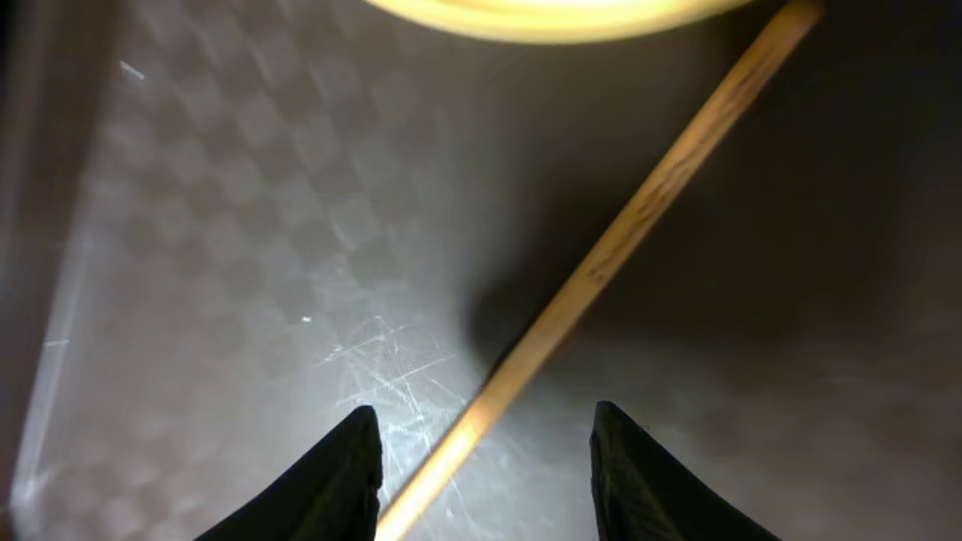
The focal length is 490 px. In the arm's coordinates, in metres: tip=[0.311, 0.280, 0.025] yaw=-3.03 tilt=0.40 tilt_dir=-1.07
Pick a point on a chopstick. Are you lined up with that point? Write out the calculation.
Chopstick: pixel (632, 242)
Going straight down, the gripper lands at: (495, 395)
Gap right in the image ≈ 0.033 m
Gap up in the image ≈ 0.041 m
Image right, in the arm's axes = (cos(yaw), sin(yaw)) = (cos(-3.03), sin(-3.03)) = (-0.994, -0.111)
Image up, in the arm's axes = (-sin(yaw), cos(yaw)) = (0.111, -0.994)
Move = gap right × image right + gap up × image up = 0.033 × (-0.994, -0.111) + 0.041 × (0.111, -0.994) = (-0.028, -0.044) m
Goal = tip + move = (0.311, 0.280) + (-0.028, -0.044) = (0.283, 0.236) m
Distance to move = √((-0.028)² + (-0.044)²) = 0.052 m
Lined up (within 0.02 m)? 0.052 ≥ 0.02, so no
